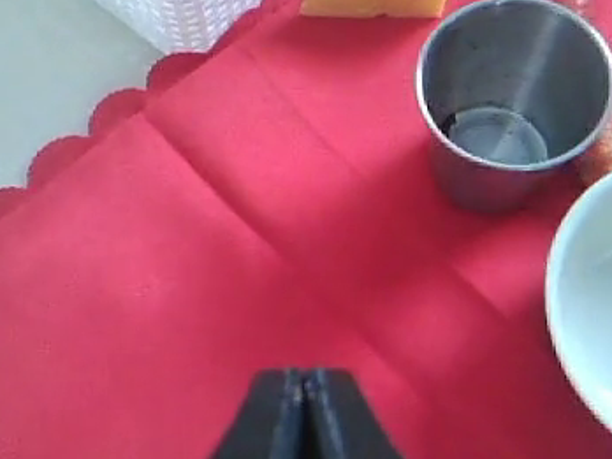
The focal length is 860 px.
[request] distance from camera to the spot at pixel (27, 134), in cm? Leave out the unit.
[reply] 41.7
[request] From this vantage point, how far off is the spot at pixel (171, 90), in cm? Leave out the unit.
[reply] 41.0
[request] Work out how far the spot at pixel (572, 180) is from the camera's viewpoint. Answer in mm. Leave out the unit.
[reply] 411
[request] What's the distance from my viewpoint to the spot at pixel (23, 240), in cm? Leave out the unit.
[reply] 38.6
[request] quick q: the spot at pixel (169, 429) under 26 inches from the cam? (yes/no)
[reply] yes
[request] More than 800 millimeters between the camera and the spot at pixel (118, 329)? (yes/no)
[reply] no
